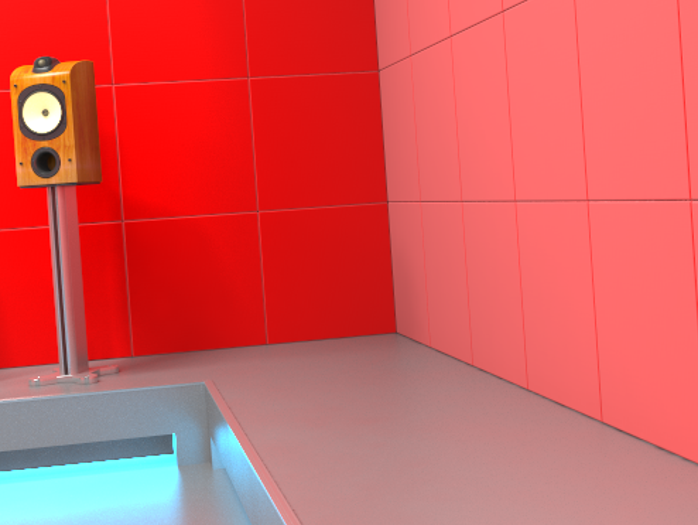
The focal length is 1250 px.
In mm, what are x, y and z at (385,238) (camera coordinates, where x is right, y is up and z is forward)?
(137, 93, 4778)

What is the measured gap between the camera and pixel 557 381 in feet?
10.2

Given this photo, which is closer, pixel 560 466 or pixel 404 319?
pixel 560 466

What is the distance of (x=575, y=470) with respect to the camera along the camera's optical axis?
2.42 metres

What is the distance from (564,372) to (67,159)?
180cm

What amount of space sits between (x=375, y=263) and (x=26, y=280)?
1294 millimetres

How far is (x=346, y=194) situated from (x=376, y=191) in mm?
115

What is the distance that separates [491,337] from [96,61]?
1873mm

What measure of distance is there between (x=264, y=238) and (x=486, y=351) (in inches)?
50.9

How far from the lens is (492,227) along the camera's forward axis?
352cm

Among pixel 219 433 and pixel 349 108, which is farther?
pixel 349 108

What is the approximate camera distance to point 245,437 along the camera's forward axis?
116 inches

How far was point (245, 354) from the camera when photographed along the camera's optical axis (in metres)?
4.47

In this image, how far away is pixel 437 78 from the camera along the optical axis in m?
3.95

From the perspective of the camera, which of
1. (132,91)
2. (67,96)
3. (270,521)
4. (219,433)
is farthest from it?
(132,91)

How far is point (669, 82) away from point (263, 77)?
2.50 metres

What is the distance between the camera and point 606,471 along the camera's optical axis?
2.39 m

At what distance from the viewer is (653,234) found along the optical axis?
2.50 metres

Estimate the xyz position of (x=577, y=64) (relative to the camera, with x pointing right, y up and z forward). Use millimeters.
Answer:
(513, 445, 2808)

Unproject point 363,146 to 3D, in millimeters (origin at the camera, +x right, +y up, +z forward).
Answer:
(56, 441, 4745)

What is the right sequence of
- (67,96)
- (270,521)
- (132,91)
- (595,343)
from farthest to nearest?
(132,91)
(67,96)
(595,343)
(270,521)

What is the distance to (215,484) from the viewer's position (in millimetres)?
3595

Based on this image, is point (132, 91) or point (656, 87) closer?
point (656, 87)
